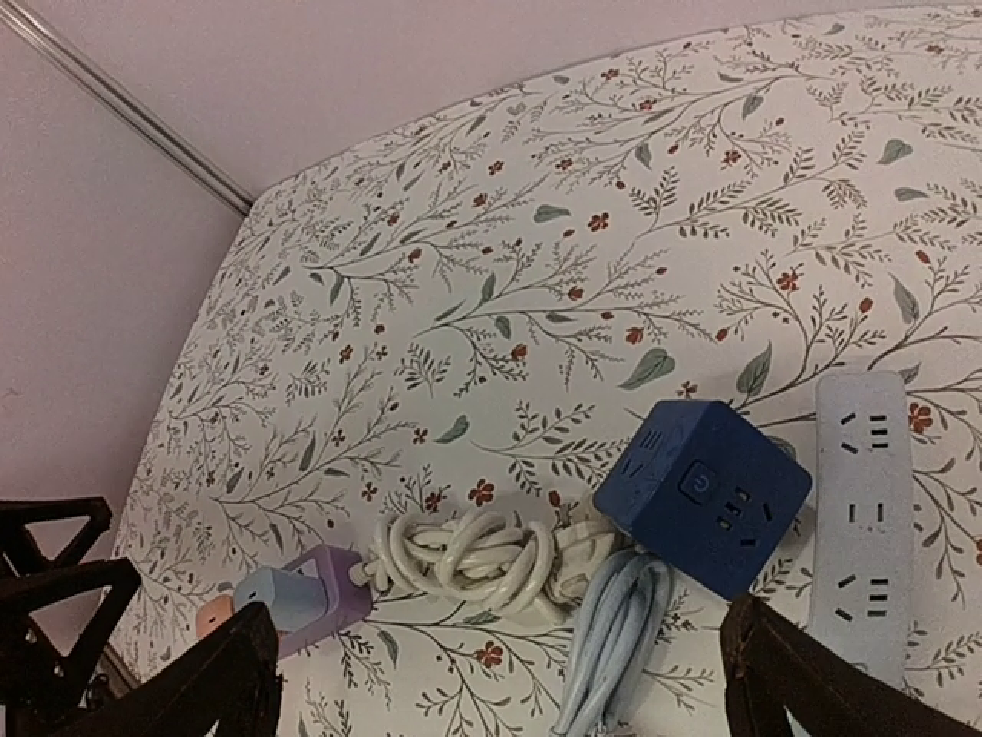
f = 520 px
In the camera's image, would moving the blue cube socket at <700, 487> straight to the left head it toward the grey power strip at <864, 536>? no
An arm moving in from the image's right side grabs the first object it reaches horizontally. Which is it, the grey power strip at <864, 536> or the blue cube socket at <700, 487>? the grey power strip
